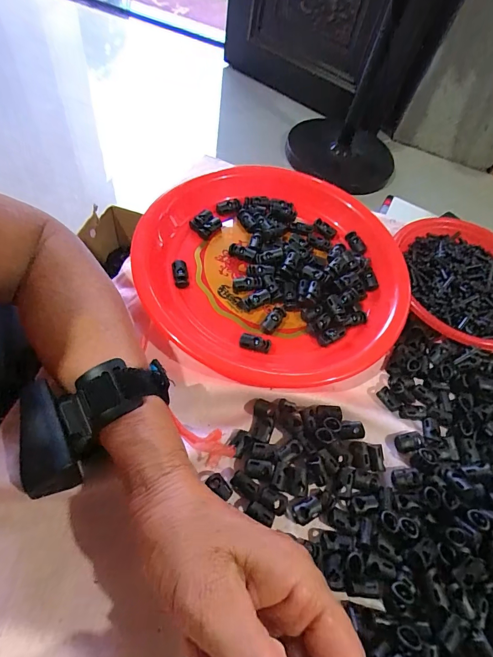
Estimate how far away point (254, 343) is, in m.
0.309
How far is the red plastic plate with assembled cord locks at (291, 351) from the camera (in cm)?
34.9
